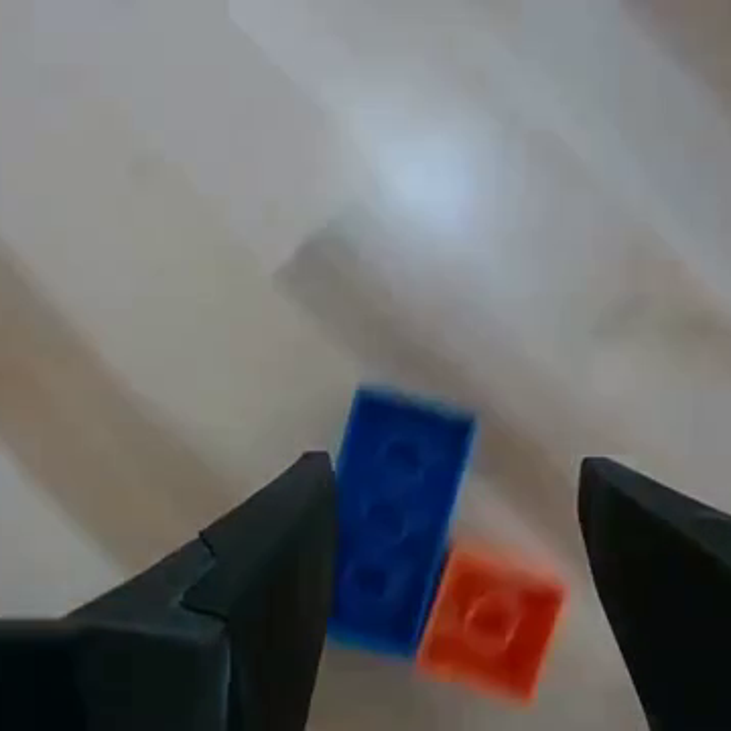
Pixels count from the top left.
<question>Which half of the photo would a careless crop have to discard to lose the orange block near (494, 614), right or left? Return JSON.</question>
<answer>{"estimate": "right"}</answer>
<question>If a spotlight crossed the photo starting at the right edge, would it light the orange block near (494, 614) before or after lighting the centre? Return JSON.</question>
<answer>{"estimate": "before"}</answer>
